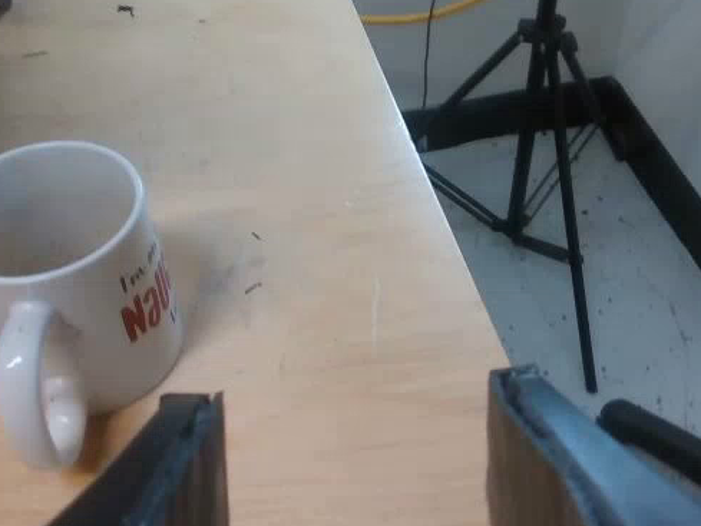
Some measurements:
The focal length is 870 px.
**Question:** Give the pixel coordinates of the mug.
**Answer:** (53,275)

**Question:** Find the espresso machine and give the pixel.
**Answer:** Not found.

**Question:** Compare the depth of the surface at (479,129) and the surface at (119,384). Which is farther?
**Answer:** surface at (479,129)

